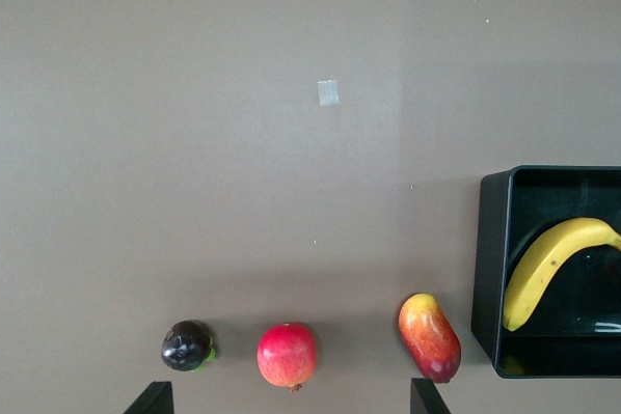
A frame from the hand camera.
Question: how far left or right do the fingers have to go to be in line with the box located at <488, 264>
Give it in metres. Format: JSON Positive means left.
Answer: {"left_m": -0.216}

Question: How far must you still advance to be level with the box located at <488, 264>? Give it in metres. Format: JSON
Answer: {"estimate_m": 0.327}

